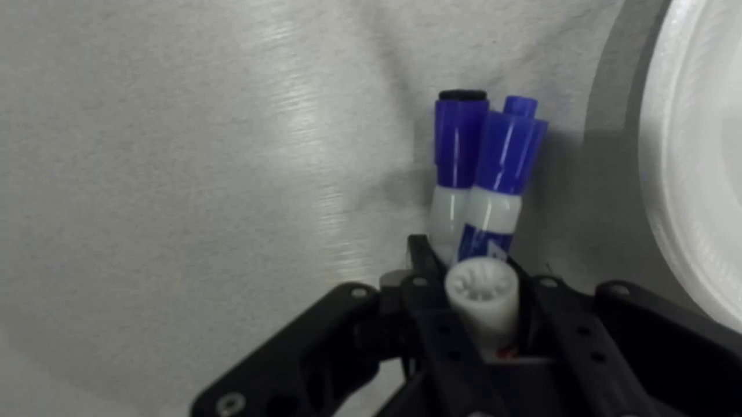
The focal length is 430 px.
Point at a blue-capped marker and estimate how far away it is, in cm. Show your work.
Position in the image: (513, 132)
Edge pixels: (475, 174), (524, 188)
Apparent span = sqrt((524 - 475)**2 + (188 - 174)**2) = 51 px
True span ~ 1.6 cm
Depth = focal length * true span / apparent span = 430 * 1.6 / 51 = 13.5 cm
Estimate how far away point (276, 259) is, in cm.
21.2
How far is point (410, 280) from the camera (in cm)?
12.9
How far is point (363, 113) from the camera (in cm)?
17.8
